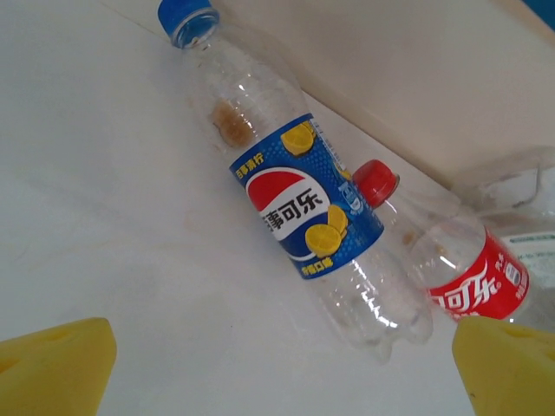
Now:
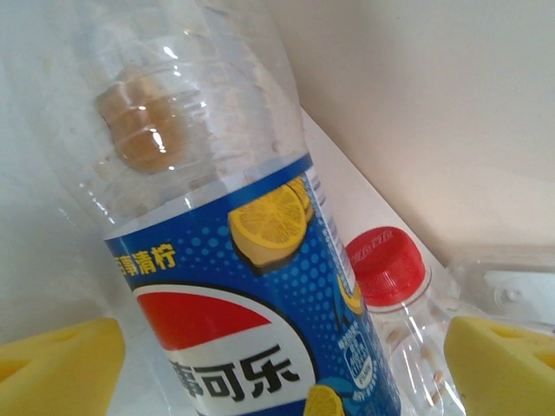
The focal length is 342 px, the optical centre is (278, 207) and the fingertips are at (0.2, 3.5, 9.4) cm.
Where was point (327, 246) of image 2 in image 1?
[325, 149]
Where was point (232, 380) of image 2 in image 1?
[294, 208]
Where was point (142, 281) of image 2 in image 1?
[250, 174]
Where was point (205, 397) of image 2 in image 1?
[284, 223]
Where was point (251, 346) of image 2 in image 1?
[299, 189]
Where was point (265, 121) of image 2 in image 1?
[286, 100]
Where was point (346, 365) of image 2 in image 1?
[344, 197]
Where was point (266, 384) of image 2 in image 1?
[309, 206]
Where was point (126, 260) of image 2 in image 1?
[242, 168]
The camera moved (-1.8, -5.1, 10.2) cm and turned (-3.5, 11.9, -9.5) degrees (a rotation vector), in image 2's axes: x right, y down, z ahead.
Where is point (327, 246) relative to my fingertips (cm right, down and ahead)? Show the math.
Match in image 1: (325, 149)
Lens distortion: small
Without the rotation = (325, 149) rotated by (3.5, -11.9, 9.5) degrees = (265, 131)
Shift in y = 131 - 246 = -115 px
Pixels from centre = 131 - 207 = -76 px
Depth = (focal length * move down - pixels from centre * move ahead) / shift = (342 * (-5.1) - (-76) * 10.2) / (-115) = (-1744.2 - (-775.2)) / (-115) = -969 / (-115) = 8.4 cm
Right of the camera = (x - centre x) * depth / focal length = (327 - 278) * 8.4 / 342 = 1.2 cm
Down from the camera = (y - centre y) * depth / focal length = (246 - 207) * 8.4 / 342 = 1.0 cm
Offset = (right, down, depth) - fingertips = (1.2, 1.0, 8.4) - (0.2, 3.5, 9.4) = (1.0, -2.5, -1.0) cm
Is that point where the fingertips would close? no
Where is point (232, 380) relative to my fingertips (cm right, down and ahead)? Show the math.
Match in image 1: (294, 208)
Lens distortion: small
Without the rotation = (294, 208) rotated by (3.5, -11.9, 9.5) degrees = (224, 184)
Shift in y = 184 - 380 = -196 px
Pixels from centre = 184 - 207 = -23 px
Depth = (focal length * move down - pixels from centre * move ahead) / shift = (342 * (-5.1) - (-23) * 10.2) / (-196) = (-1744.2 - (-234.6)) / (-196) = -1509.6 / (-196) = 7.7 cm
Right of the camera = (x - centre x) * depth / focal length = (232 - 278) * 7.7 / 342 = -1.0 cm
Down from the camera = (y - centre y) * depth / focal length = (380 - 207) * 7.7 / 342 = 3.9 cm
Offset = (right, down, depth) - fingertips = (-1.0, 3.9, 7.7) - (0.2, 3.5, 9.4) = (-1.2, 0.4, -1.7) cm
Is that point where the fingertips would close? yes
